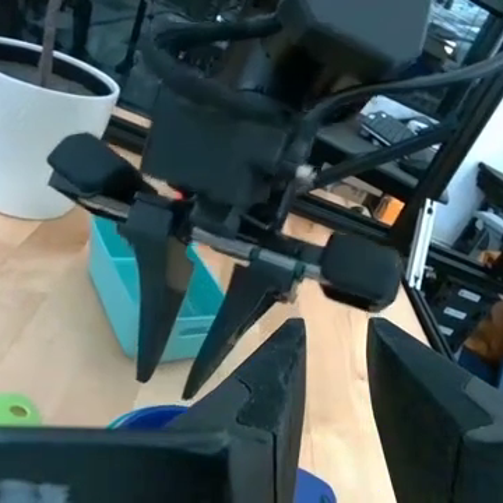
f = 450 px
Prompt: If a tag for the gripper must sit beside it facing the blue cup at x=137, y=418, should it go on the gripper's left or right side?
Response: Left.

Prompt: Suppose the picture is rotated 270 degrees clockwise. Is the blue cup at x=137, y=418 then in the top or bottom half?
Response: Bottom.

